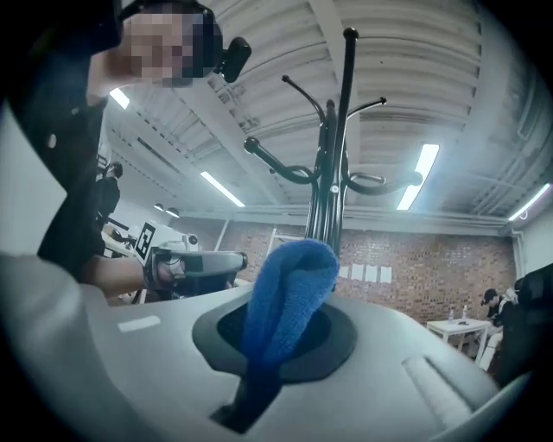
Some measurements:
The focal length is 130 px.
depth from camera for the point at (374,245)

211.4 cm

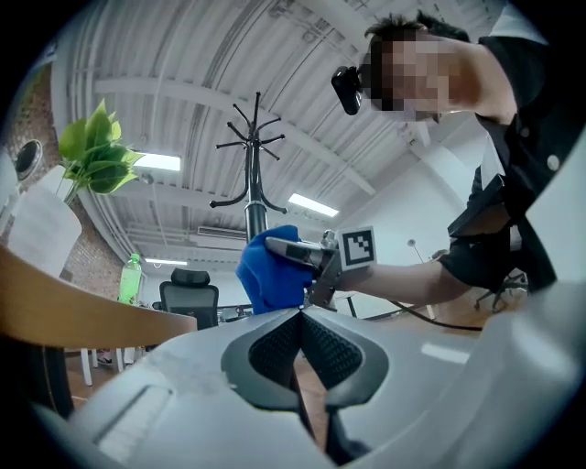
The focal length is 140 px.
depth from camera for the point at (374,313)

238.5 cm

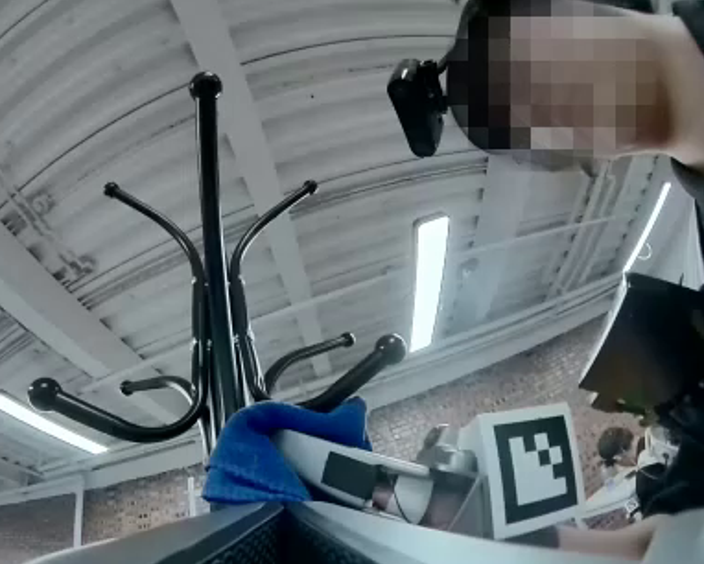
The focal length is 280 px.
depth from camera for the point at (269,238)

155.7 cm

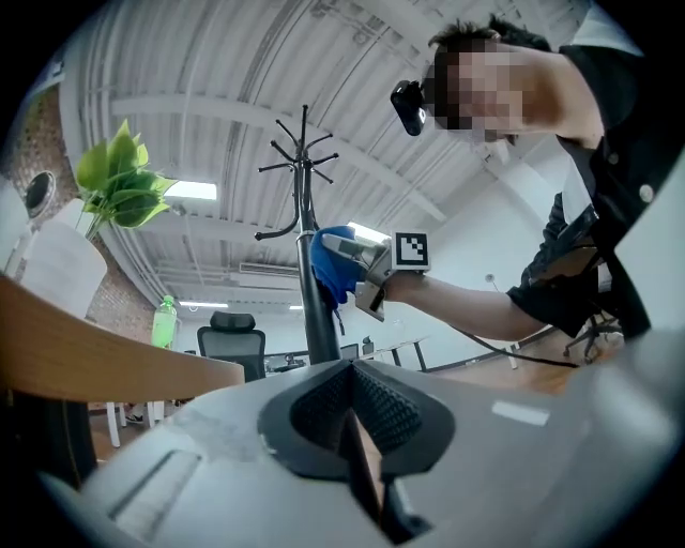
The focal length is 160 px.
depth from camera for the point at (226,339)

100.9 cm

